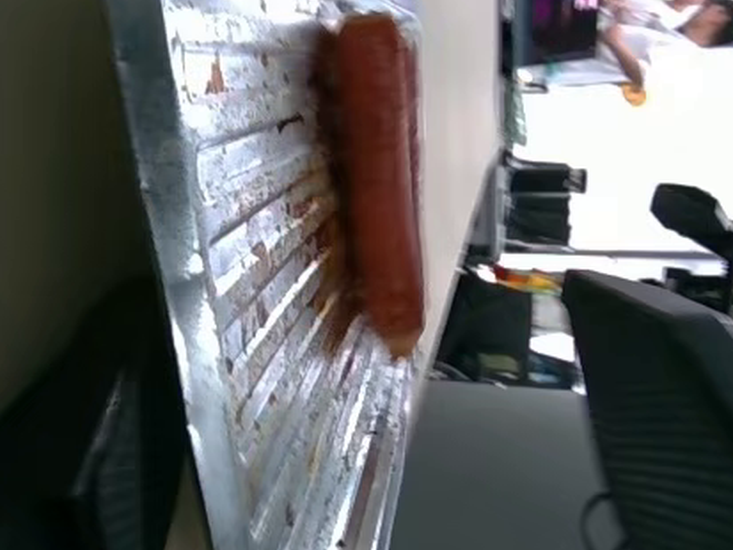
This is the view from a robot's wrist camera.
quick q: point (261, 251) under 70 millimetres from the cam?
nope

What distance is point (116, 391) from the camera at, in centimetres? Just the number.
6.6

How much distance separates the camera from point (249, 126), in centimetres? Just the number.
10.5

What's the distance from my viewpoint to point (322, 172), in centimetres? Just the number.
14.1

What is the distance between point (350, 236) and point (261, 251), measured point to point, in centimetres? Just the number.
4.9

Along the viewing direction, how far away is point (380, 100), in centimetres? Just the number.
14.6

